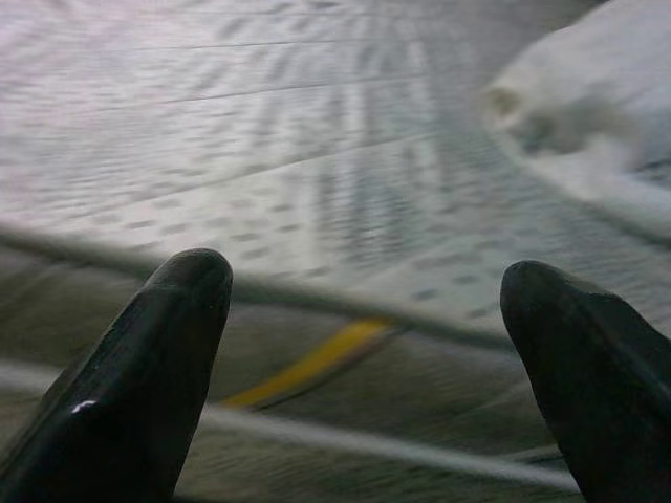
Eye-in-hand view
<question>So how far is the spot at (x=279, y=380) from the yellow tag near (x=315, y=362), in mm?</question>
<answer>18 millimetres.</answer>
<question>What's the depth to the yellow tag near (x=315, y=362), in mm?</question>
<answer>187 millimetres.</answer>
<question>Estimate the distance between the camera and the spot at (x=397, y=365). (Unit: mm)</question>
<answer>189 millimetres.</answer>
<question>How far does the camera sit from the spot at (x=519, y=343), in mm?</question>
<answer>95 millimetres.</answer>
